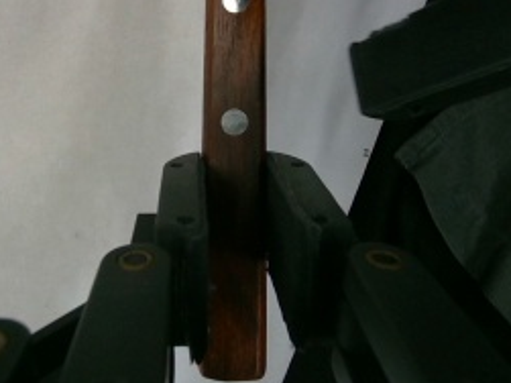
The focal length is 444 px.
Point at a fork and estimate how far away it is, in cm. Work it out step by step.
Position in the image: (235, 167)
Opposite edges: (202, 147), (265, 147)
Size in the image = 265 − 202 = 63 px
Actual size ≈ 1.3 cm
Depth = focal length × actual size ÷ size in the image = 444 × 1.3 ÷ 63 = 9.2 cm
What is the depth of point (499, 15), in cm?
9.0
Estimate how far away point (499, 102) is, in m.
0.220
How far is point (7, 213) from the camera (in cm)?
14.7
